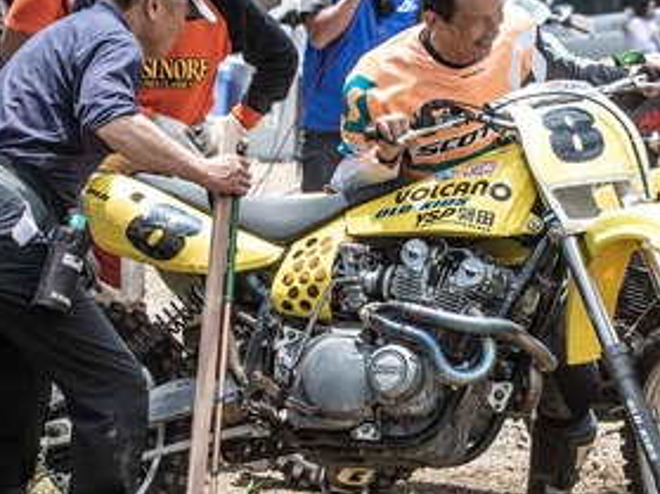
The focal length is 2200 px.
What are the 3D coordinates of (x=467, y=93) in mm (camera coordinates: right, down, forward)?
(412, -462, 6606)

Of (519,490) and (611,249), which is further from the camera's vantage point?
(519,490)

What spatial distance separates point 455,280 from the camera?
6.12 meters

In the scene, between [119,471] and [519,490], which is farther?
[519,490]

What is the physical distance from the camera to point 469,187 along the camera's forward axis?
6.10m

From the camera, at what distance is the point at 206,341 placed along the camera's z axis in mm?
5936

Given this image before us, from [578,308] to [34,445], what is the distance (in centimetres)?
155

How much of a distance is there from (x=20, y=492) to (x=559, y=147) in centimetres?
177

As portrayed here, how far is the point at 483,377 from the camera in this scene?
19.6 feet

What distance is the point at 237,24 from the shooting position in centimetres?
736

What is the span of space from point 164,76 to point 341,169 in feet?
3.68

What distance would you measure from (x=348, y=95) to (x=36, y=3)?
174 centimetres

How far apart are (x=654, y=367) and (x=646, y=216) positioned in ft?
1.34

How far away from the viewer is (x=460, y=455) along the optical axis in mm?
6133

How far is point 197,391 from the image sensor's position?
5.99 m

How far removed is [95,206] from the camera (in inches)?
253

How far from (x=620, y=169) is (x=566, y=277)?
1.11 ft

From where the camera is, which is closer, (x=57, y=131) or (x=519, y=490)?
(x=57, y=131)

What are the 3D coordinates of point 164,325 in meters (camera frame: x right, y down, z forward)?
(-0.49, 0.23, 6.52)

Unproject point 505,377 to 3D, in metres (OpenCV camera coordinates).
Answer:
(0.49, 0.36, 6.12)

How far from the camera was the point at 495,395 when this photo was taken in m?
6.09
